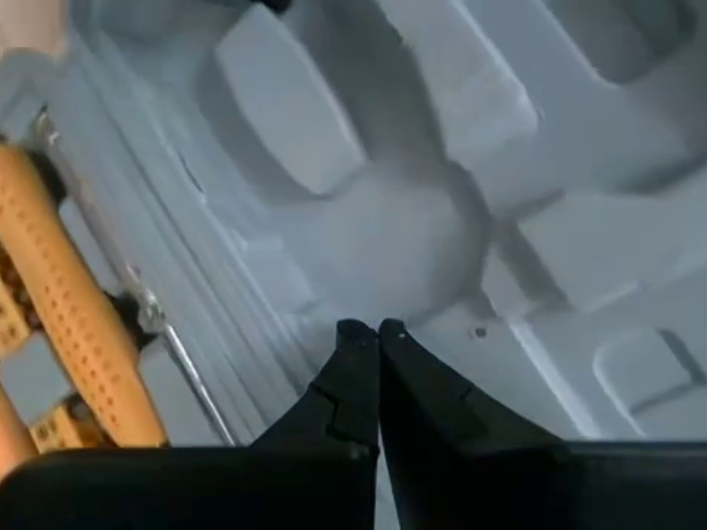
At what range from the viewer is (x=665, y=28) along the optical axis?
10.1cm

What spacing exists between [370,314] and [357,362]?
4.4 centimetres

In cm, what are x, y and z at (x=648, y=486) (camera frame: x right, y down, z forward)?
(2.2, 1.6, 3.5)

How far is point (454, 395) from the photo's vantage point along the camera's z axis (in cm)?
7.0

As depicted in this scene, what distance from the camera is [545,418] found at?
114mm

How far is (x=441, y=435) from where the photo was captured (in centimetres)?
6.1

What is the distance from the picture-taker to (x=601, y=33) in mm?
105

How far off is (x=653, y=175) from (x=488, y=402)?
0.07 m

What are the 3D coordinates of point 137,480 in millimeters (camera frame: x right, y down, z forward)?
(-15, 15, 33)

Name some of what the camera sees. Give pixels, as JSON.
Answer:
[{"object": "raised rib", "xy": [495, 252]}]

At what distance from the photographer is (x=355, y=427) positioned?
6.1 centimetres

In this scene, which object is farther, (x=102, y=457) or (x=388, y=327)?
(x=388, y=327)

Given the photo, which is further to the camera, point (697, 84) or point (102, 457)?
point (697, 84)

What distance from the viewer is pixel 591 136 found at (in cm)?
10.6

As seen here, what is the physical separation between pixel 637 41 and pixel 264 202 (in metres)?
0.09

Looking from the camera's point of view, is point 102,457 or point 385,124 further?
point 385,124

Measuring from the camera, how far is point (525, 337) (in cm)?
11.5

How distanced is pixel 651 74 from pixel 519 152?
3.0 centimetres
